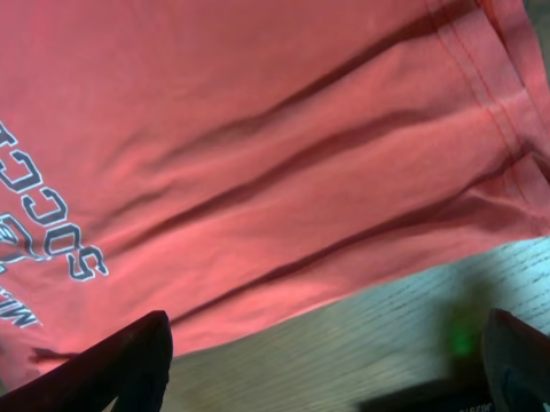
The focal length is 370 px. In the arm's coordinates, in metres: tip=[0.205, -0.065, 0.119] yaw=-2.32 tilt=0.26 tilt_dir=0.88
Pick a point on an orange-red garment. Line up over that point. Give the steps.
Orange-red garment: at (242, 155)
Spot straight below the gripper: (386, 169)
Error right in the image ≈ -0.090 m
Error up in the image ≈ 0.000 m
Image right, in the arm's axes = (cos(yaw), sin(yaw)) = (cos(-2.32), sin(-2.32)) = (-0.681, -0.732)
Image up, in the arm's axes = (-sin(yaw), cos(yaw)) = (0.732, -0.681)
Move = error right · image right + error up · image up = -0.090 · (-0.681, -0.732) + 0.000 · (0.732, -0.681) = (0.061, 0.066) m
New position = tip + move = (0.205, -0.065) + (0.061, 0.066) = (0.266, 0.001) m
Length of the move = √(0.061² + 0.066²) = 0.090 m
Lined up before moving (within 0.02 m)? 0.090 ≥ 0.02, so no
